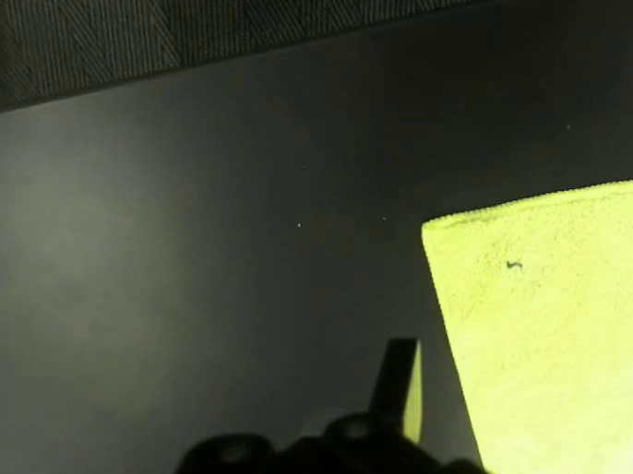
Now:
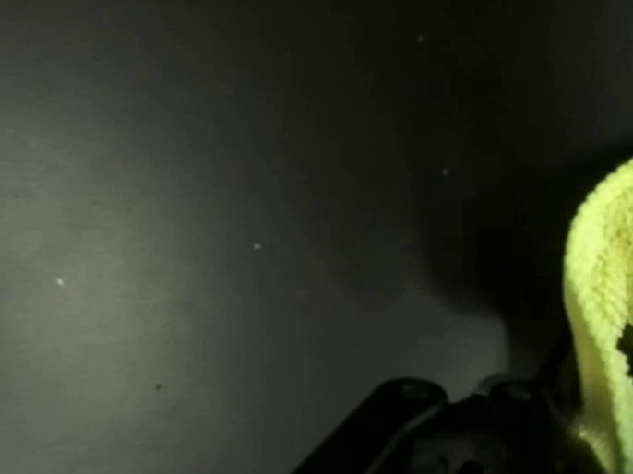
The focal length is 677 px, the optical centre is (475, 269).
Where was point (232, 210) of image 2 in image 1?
[382, 190]
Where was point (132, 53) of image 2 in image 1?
[356, 124]
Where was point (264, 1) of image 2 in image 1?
[411, 110]
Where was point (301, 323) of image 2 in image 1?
[402, 243]
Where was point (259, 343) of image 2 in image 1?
[382, 250]
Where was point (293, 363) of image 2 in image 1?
[395, 262]
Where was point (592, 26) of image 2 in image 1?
[538, 131]
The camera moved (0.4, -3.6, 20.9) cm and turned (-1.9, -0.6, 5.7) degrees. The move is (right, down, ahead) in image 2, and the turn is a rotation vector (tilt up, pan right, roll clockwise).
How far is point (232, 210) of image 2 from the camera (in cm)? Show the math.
Match in image 1: (382, 190)
Lens distortion: small
Without the rotation = (382, 190) rotated by (1.9, 0.6, -5.7) degrees = (380, 177)
Shift in x = 380 - 232 = 148 px
Pixels from centre = 380 - 475 = -95 px
Depth = (focal length · move right - pixels from centre · move ahead) / shift = (677 · 0.4 - (-95) · 20.9) / 148 = (270.8 - (-1985.5)) / 148 = 2256.3 / 148 = 15.2 cm
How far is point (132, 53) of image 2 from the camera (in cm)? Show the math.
Match in image 1: (356, 124)
Lens distortion: small
Without the rotation = (356, 124) rotated by (1.9, 0.6, -5.7) degrees = (347, 113)
Shift in x = 347 - 132 = 215 px
Pixels from centre = 347 - 475 = -128 px
Depth = (focal length · move right - pixels from centre · move ahead) / shift = (677 · 0.4 - (-128) · 20.9) / 215 = (270.8 - (-2675.2)) / 215 = 2946 / 215 = 13.7 cm
